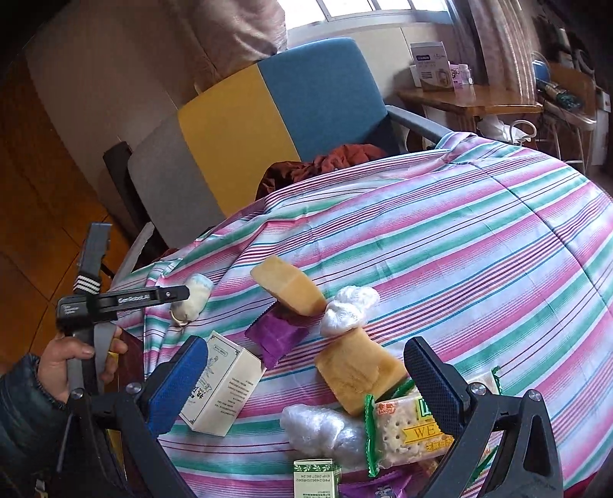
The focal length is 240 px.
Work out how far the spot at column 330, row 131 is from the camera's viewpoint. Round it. 73 centimeters
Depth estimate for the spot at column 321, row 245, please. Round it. 33 centimeters
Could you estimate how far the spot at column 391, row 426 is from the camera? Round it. 12 centimeters
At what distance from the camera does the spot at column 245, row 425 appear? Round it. 19 centimeters
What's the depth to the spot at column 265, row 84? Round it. 64 centimeters
